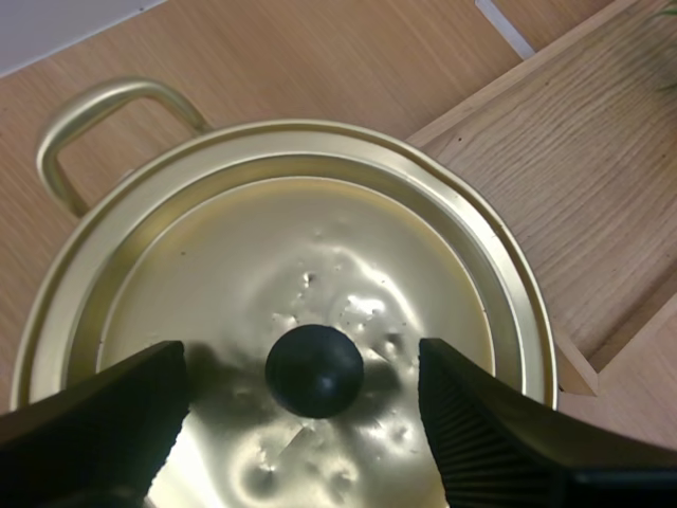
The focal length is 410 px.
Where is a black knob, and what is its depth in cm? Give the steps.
Position in the image: (313, 364)
Endpoints: (266, 371), (363, 371)
Span in the image = 363 - 266 = 97 px
True span ≈ 2.8 cm
Depth = focal length * true span / span in the image = 410 * 2.8 / 97 = 11.8 cm
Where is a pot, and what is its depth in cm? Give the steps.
Position in the image: (261, 230)
Endpoints: (43, 281), (551, 336)
Span in the image = sqrt((551 - 43)^2 + (336 - 281)^2) = 511 px
True span ≈ 16.7 cm
Depth = focal length * true span / span in the image = 410 * 16.7 / 511 = 13.4 cm
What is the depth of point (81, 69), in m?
0.214
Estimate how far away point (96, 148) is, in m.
0.207
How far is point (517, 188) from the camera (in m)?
0.236
